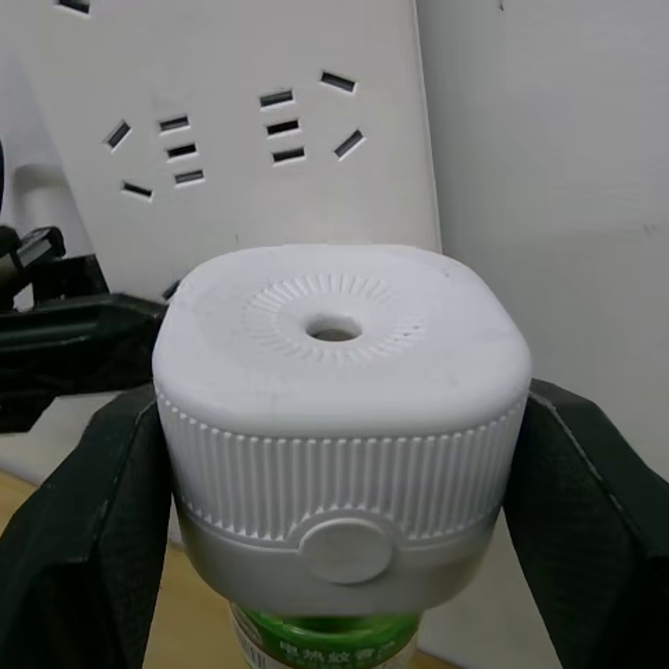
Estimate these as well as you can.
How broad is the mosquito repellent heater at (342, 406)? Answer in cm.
approximately 4.9 cm
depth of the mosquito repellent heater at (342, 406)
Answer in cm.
approximately 6.7 cm
